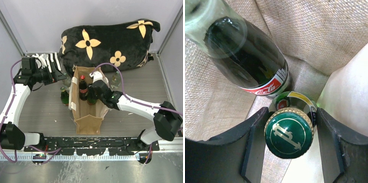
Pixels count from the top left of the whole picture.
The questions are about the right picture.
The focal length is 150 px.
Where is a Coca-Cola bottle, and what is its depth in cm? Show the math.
Position in the image: (247, 57)
Endpoints: (213, 62), (251, 23)
Apparent span = √((251 - 213)² + (62 - 23)²) = 54 px
True span ≈ 3.6 cm
Depth = focal length × true span / apparent span = 150 × 3.6 / 54 = 10.0 cm
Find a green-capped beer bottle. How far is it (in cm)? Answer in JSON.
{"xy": [289, 136], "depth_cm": 10.1}
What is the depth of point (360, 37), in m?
0.126
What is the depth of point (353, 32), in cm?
12.7
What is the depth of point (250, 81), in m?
0.125
